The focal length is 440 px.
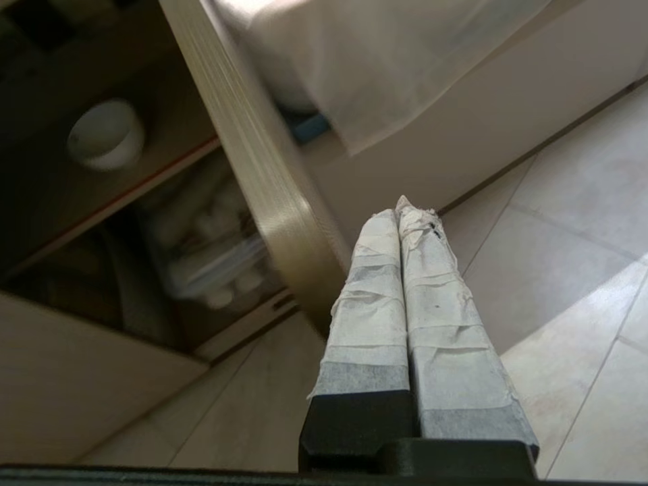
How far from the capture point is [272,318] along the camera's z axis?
1017 millimetres

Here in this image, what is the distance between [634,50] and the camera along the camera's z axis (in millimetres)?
911

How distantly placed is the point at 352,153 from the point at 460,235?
0.443 meters

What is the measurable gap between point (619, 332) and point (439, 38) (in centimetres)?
68.3

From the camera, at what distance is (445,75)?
2.280ft

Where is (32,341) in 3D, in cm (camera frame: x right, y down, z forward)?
(-41.9, 14.3, 66.2)

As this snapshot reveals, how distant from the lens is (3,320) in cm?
60.6

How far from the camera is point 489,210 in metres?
1.025

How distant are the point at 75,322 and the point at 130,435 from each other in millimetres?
516

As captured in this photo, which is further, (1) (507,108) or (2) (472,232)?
(2) (472,232)

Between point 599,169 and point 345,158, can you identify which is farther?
point 599,169

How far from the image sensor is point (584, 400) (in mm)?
804

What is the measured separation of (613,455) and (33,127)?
1216 millimetres

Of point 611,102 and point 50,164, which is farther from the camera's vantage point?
point 611,102

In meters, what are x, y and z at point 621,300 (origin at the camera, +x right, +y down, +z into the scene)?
(0.633, 0.123, 0.863)

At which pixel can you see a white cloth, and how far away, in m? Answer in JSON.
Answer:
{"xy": [387, 61], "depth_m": 0.650}

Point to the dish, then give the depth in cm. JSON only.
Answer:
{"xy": [106, 135], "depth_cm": 73.7}

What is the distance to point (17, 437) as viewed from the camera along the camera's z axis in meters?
0.842

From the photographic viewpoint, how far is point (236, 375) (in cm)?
104.7
